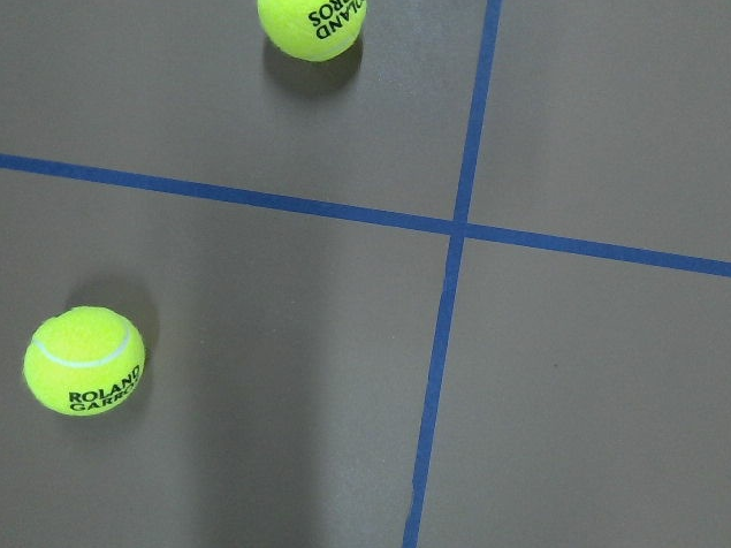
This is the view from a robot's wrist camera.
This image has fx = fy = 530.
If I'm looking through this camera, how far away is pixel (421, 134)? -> 37.1 centimetres.
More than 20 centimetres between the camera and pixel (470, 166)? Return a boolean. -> True
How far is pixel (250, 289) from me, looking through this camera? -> Roughly 37.4 centimetres.
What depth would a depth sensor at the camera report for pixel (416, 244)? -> Depth: 37.3 centimetres.
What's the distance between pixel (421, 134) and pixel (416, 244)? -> ~7.7 centimetres
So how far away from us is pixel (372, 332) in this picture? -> Around 37.5 centimetres.
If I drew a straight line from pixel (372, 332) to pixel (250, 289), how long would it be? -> Straight line: 9.1 centimetres.
